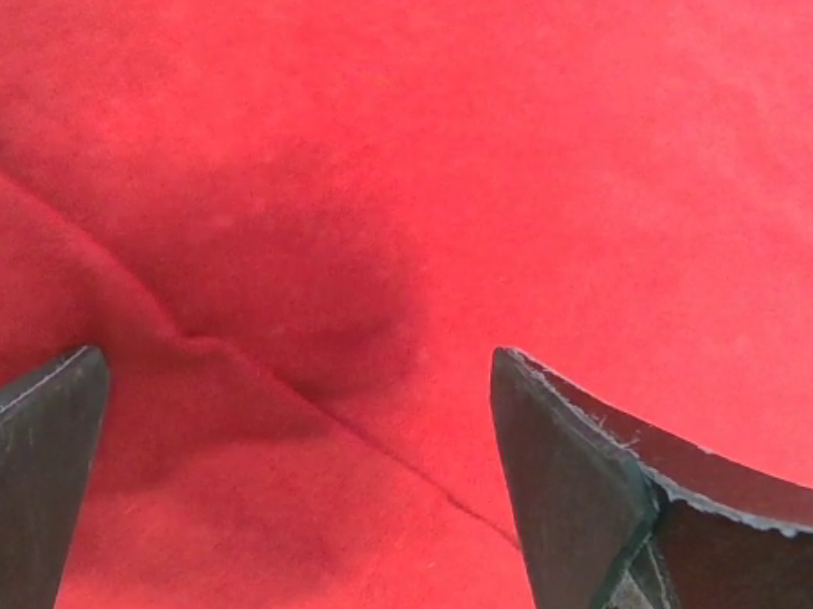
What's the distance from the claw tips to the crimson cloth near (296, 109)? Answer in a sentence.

The distance separating the crimson cloth from the fingertips is 5.5 centimetres.

